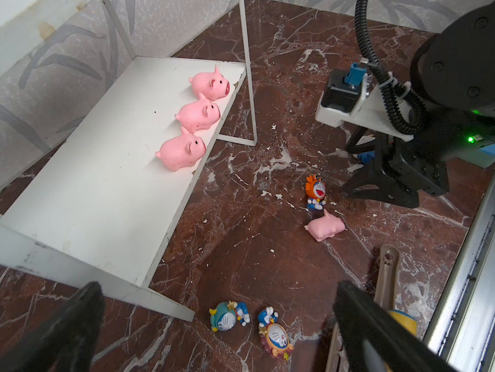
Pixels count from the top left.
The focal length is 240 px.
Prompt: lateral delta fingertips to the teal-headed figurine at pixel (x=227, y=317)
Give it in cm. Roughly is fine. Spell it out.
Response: one centimetre to the right

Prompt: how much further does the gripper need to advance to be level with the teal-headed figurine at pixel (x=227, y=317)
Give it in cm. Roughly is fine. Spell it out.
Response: twelve centimetres

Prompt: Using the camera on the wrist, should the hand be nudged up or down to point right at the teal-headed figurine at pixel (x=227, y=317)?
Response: down

